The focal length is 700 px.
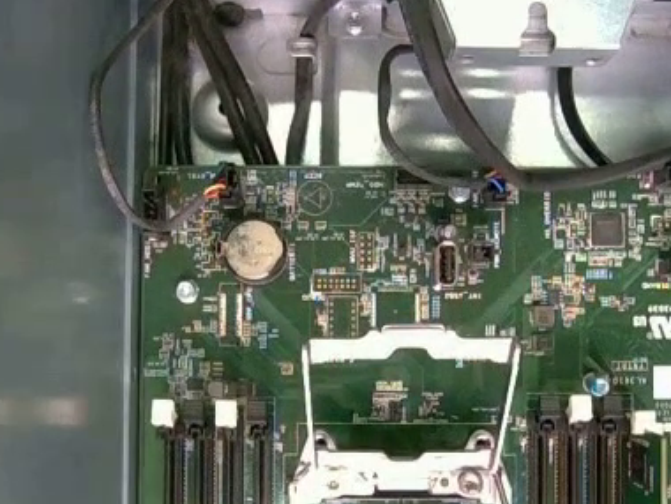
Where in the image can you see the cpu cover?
[410,343]

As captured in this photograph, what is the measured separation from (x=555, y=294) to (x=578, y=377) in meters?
0.030

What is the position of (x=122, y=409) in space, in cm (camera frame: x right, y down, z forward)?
(-7.1, 5.3, 23.5)

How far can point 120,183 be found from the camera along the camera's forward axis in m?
0.236

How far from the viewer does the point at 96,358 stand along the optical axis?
215mm

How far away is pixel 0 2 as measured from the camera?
0.534 ft

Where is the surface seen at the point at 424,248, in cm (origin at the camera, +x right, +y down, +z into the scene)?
(3.1, -0.1, 24.3)

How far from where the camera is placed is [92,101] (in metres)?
0.211

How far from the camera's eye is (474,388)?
0.237 m

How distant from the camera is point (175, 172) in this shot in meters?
0.251

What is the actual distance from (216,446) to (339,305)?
0.209ft

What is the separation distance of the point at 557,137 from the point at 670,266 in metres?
0.062

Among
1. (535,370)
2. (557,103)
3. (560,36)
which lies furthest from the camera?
(557,103)

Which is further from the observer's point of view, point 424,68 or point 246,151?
point 246,151

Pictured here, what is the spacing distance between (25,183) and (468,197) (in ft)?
0.462

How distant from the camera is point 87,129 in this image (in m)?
0.211

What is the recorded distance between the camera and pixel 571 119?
0.814ft

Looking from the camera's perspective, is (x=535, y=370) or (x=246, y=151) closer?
(x=535, y=370)
